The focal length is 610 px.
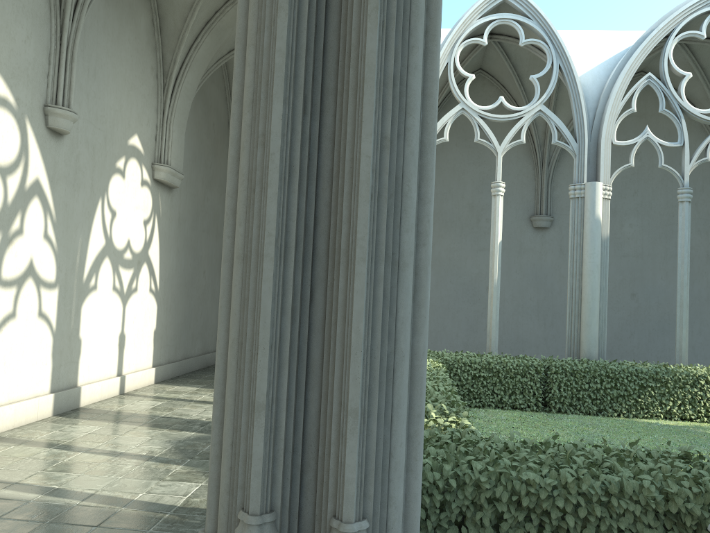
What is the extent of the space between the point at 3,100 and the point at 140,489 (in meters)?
4.75

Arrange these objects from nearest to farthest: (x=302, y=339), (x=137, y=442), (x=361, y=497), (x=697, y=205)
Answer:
(x=361, y=497) → (x=302, y=339) → (x=137, y=442) → (x=697, y=205)

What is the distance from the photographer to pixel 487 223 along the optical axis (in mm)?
15508

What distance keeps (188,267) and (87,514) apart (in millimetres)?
8899

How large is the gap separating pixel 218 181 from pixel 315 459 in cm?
1297

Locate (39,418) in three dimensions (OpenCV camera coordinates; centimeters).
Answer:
(-410, 198, 799)

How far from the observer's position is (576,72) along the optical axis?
11.5m

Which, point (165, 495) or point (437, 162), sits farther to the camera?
point (437, 162)

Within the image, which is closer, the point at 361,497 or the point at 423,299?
the point at 361,497

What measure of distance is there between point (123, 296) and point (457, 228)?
8.45 meters

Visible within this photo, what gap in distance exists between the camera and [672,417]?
9.84m

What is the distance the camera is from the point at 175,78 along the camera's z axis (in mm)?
11457

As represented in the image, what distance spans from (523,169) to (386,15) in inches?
527

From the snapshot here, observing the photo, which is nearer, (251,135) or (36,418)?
(251,135)

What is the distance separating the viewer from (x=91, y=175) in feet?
29.9

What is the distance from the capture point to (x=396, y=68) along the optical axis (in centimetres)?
286

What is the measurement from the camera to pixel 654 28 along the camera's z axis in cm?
1143

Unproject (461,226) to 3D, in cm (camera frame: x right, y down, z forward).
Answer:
(269, -101, 1556)

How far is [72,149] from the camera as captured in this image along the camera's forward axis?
8.59 meters

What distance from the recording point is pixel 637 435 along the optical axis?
8547mm

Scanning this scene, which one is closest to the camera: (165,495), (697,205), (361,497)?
(361,497)

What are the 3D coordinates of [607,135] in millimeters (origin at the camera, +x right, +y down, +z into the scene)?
(4596, -2377, 11181)

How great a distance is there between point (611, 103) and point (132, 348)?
962cm
